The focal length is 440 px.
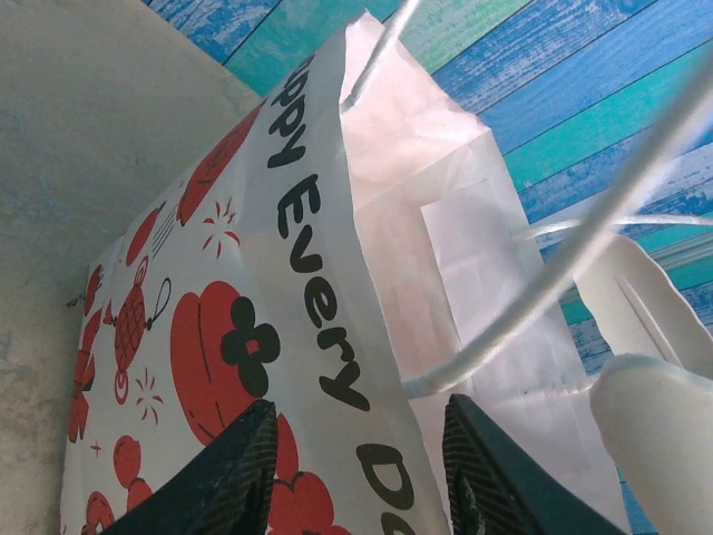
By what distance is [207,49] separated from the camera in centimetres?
51.0

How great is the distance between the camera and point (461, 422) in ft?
0.26

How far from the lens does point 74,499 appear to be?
210 mm

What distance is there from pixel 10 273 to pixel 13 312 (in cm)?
2.5

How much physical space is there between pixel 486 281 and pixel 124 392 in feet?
0.58

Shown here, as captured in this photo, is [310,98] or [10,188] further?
[10,188]

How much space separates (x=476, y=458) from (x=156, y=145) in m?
0.41

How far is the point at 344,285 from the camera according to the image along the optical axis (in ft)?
0.34

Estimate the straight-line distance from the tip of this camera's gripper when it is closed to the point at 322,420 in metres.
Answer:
0.02

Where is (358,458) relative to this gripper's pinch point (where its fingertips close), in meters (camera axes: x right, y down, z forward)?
(-0.001, 0.013, 0.009)

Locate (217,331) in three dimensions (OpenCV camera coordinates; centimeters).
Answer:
(-4.6, 2.1, 14.1)

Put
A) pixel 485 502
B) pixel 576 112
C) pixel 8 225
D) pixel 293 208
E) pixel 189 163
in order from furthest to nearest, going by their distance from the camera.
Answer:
pixel 576 112 → pixel 189 163 → pixel 8 225 → pixel 293 208 → pixel 485 502

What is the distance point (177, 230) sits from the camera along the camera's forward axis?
0.558 feet

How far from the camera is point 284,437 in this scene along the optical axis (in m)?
0.12

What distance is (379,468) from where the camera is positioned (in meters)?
0.10

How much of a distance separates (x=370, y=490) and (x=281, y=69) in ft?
1.77

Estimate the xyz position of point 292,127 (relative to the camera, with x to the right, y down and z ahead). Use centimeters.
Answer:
(-2.0, -4.2, 13.1)

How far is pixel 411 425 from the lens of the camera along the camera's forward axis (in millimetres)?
93

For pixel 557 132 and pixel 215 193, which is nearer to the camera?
pixel 215 193

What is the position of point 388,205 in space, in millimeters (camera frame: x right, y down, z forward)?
(18, -37, 258)

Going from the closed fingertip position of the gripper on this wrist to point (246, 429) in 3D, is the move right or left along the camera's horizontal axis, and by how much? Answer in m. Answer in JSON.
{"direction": "left", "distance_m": 0.020}

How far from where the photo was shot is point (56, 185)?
12.21 inches

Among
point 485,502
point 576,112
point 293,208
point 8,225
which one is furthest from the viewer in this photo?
point 576,112

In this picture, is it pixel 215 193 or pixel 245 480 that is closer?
pixel 245 480

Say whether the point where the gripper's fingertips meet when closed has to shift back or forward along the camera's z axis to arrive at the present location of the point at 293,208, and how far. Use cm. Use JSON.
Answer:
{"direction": "forward", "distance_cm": 2.3}

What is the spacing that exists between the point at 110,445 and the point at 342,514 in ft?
0.42

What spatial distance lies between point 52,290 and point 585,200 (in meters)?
0.78
